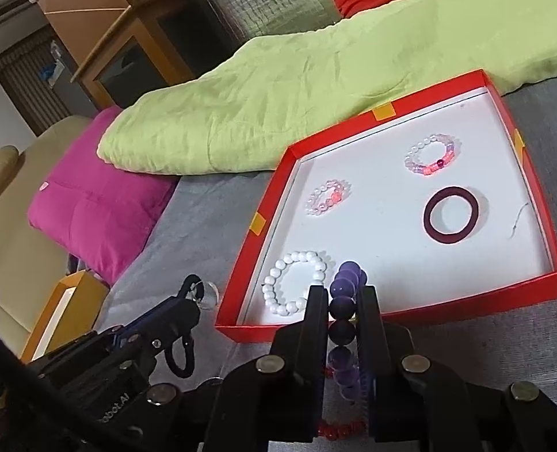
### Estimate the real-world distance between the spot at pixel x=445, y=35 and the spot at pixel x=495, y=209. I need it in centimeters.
around 26.0cm

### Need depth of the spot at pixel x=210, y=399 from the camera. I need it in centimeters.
around 7.5cm

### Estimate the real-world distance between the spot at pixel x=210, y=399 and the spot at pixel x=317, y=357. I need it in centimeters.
around 2.9cm

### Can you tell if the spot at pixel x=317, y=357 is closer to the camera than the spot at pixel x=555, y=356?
yes

